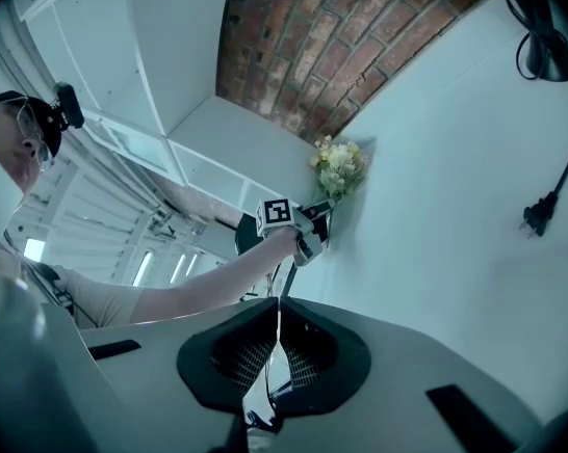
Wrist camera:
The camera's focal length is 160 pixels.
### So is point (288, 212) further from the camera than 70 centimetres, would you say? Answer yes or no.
No

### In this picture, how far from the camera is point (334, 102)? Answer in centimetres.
37.9 centimetres

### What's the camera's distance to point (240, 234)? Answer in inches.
25.3 inches

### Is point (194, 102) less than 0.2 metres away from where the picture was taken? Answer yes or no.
No

